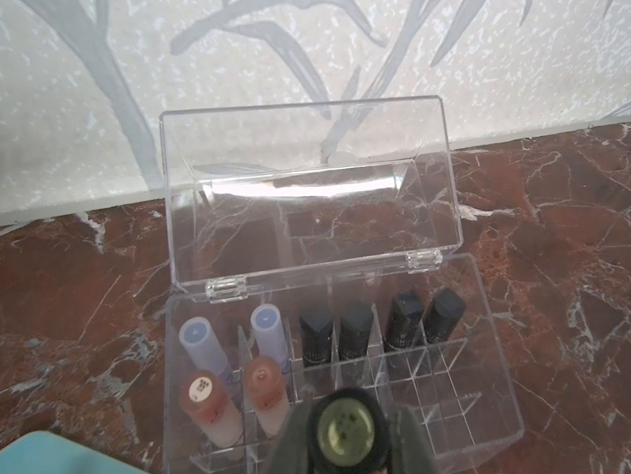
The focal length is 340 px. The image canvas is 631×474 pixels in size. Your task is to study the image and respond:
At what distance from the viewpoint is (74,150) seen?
37.8 centimetres

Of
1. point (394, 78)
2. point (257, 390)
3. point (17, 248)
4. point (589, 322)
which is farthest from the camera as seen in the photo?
point (394, 78)

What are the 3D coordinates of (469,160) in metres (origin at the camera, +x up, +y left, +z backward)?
(0.092, -0.197, -0.421)

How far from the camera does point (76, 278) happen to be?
327 mm

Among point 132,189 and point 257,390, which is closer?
point 257,390

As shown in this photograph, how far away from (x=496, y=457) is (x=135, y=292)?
0.304 m

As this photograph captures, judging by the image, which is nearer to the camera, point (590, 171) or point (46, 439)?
point (46, 439)

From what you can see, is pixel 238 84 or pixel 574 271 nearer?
pixel 574 271

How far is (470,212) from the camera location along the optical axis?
366 mm

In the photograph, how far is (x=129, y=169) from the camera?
40.5 cm

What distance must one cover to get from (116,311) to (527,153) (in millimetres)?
488

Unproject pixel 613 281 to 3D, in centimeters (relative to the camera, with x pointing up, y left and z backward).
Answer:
(-4.0, -28.6, -30.4)

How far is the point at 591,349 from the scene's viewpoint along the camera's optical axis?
0.870 ft

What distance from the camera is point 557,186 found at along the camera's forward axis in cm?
38.9

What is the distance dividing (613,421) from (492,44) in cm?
38.1

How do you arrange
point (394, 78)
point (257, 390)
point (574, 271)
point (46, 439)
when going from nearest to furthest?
point (257, 390) < point (46, 439) < point (574, 271) < point (394, 78)

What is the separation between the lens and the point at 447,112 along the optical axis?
1.473 ft

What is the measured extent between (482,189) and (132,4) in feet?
1.257

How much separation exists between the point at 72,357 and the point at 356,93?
0.354 meters

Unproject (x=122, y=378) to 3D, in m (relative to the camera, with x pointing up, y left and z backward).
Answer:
(-0.096, 0.138, -0.270)

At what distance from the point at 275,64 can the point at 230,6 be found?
6.2cm

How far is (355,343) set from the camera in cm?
21.0

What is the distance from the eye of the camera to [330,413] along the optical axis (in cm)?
8.1
